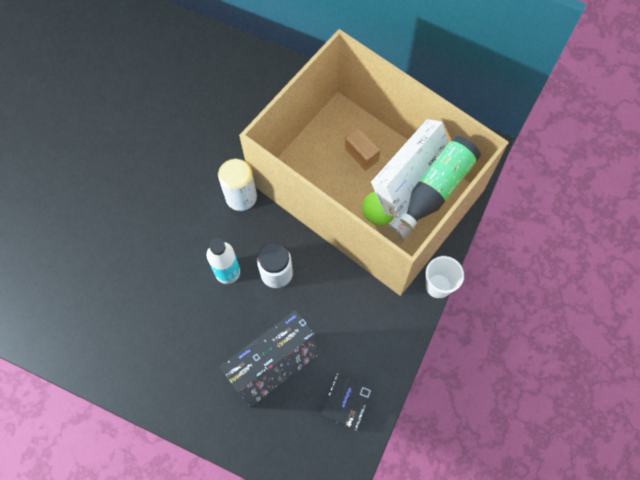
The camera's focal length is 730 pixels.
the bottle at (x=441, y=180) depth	1.35 m.
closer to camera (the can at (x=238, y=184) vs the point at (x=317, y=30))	The can at (x=238, y=184).
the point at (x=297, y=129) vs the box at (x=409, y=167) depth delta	0.22 m.
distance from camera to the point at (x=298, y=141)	1.60 m.
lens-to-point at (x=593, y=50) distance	2.54 m.
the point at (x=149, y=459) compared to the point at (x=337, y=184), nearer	The point at (x=337, y=184).
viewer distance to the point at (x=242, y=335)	1.46 m.
